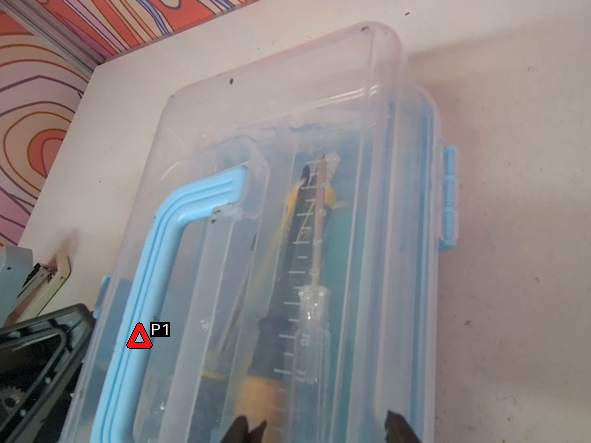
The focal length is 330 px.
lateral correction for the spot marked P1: left
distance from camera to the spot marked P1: 6 inches
